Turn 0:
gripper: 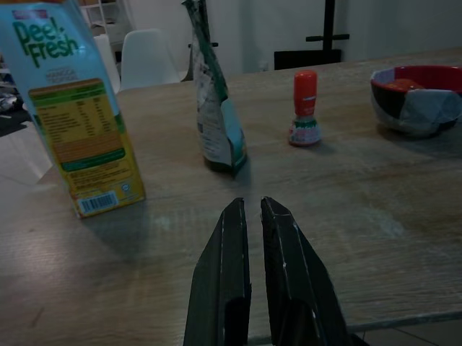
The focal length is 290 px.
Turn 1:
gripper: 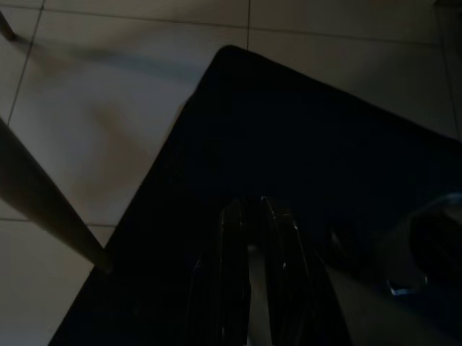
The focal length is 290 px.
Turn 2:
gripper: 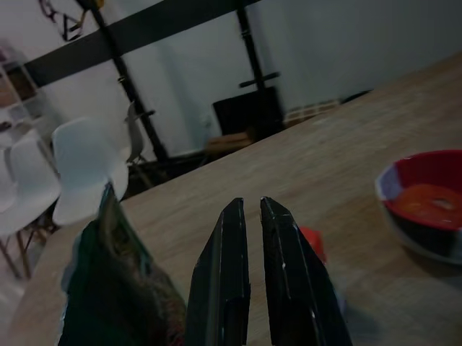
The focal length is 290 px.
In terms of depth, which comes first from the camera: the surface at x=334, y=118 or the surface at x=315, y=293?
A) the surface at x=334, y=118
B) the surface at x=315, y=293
B
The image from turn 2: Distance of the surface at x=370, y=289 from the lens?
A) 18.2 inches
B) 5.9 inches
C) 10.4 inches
C
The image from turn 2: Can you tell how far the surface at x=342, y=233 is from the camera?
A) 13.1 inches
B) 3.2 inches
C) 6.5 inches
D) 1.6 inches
A
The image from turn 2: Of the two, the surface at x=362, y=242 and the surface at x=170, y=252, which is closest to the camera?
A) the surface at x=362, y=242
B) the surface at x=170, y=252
A
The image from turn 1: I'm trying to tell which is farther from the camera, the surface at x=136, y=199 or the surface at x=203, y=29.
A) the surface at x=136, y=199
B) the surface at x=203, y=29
B
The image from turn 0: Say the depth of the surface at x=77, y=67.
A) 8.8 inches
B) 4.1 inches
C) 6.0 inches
A
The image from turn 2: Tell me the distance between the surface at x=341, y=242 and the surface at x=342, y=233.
0.6 inches
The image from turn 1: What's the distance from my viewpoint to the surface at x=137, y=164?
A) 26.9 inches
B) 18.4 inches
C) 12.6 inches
A
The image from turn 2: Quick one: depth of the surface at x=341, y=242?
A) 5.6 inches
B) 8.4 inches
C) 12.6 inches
C
